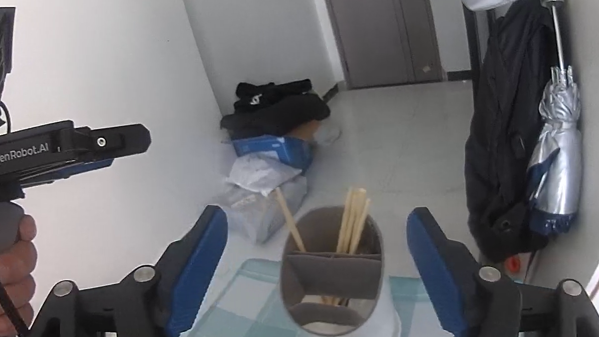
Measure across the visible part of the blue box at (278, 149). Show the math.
Actual span ≈ 41.3 cm
Edge pixels: (235, 139), (312, 157)
Span in the image = √((312 − 235)² + (157 − 139)²) = 79 px
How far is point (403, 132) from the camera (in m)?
1.727
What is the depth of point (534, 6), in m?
0.330
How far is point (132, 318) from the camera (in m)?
0.059
